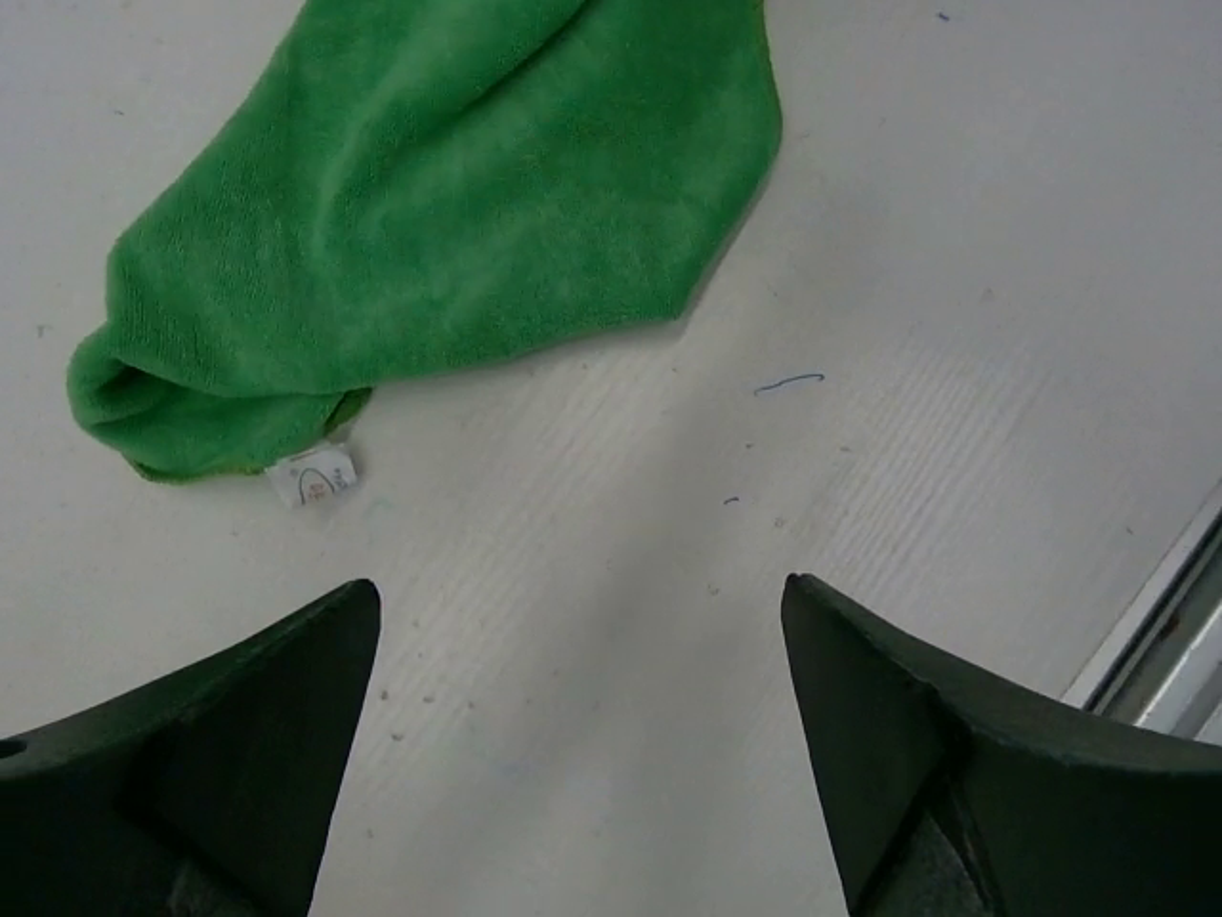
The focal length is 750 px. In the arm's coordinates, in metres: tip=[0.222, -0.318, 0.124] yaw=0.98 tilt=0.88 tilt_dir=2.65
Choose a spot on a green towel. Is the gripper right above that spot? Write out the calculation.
Green towel: at (447, 182)
Where the gripper would land: (632, 547)
Error right in the image ≈ -0.059 m
Error up in the image ≈ 0.120 m
Image right, in the arm's axes = (cos(yaw), sin(yaw)) = (cos(0.98), sin(0.98)) = (0.557, 0.830)
Image up, in the arm's axes = (-sin(yaw), cos(yaw)) = (-0.830, 0.557)
Move = error right × image right + error up × image up = -0.059 × (0.557, 0.830) + 0.120 × (-0.830, 0.557) = (-0.132, 0.018) m
Goal = tip + move = (0.222, -0.318) + (-0.132, 0.018) = (0.090, -0.300) m
Length of the move = √((-0.132)² + 0.018²) = 0.133 m
Lined up (within 0.02 m)? 0.133 ≥ 0.02, so no
